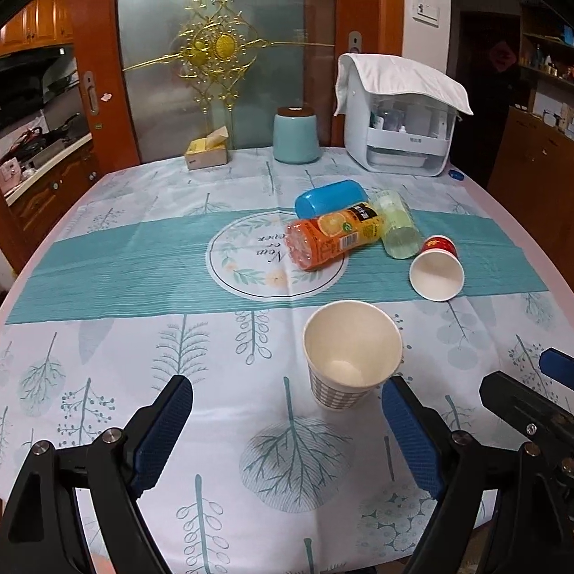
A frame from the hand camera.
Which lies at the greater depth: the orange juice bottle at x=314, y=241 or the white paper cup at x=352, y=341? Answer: orange juice bottle
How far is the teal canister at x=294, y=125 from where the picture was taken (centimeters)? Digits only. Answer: 52.9
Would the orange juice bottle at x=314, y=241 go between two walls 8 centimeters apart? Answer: Yes
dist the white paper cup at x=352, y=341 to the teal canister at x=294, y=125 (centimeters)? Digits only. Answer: 52.8
